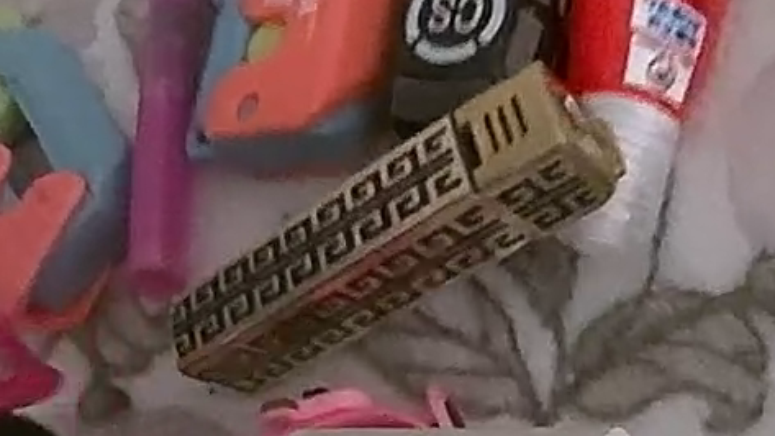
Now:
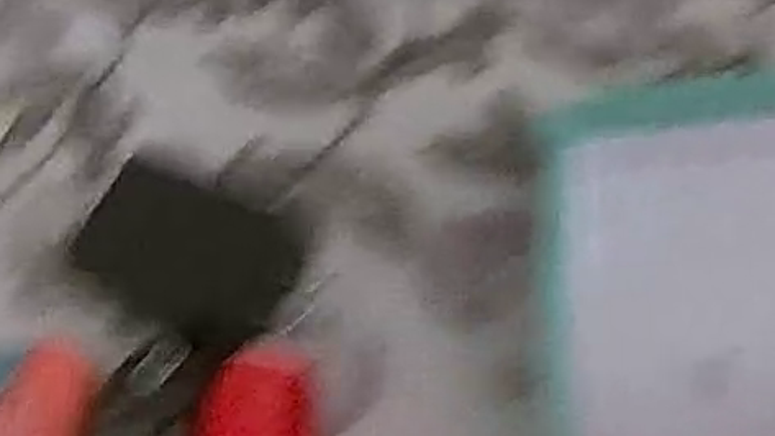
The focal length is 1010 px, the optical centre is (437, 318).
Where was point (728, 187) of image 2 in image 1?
out of view
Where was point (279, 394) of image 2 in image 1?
out of view
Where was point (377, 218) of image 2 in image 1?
out of view
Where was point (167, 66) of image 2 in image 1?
out of view
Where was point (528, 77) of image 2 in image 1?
out of view
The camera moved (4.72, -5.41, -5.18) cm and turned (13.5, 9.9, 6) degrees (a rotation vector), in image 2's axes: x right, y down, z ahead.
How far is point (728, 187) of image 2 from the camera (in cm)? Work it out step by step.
Match in image 1: out of view, so can't triangulate
Depth: about 24.6 cm
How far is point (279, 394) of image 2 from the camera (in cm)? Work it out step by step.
Match in image 1: out of view, so can't triangulate
Depth: about 23.2 cm
